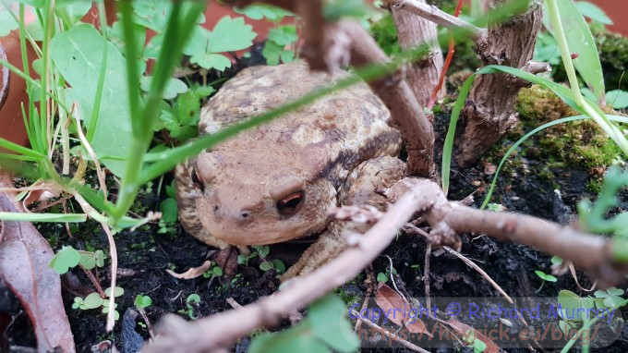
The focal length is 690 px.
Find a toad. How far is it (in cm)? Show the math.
Pixel: (288, 164)
Opposite edges: (179, 212), (388, 117)
Apparent span = √((388 − 179)² + (212 − 117)²) = 230 px
Actual span ≈ 6.4 cm
Distance = focal length × actual span ÷ apparent span = 690 × 6.4 ÷ 230 = 19.2 cm
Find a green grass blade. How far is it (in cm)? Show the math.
Pixel: (528, 136)
Opposite edges: (480, 208), (626, 117)
Apparent span = √((626 − 480)² + (208 − 117)²) = 172 px
Actual span ≈ 4.2 cm
Distance = focal length × actual span ÷ apparent span = 690 × 4.2 ÷ 172 = 16.8 cm
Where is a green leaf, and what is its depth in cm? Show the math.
Pixel: (83, 89)
Opposite edges: (72, 28), (122, 176)
Apparent span = √((122 − 72)² + (176 − 28)²) = 156 px
Actual span ≈ 3.7 cm
Distance = focal length × actual span ÷ apparent span = 690 × 3.7 ÷ 156 = 16.4 cm
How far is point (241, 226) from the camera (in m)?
0.171
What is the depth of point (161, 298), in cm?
17.7
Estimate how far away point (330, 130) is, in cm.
20.1
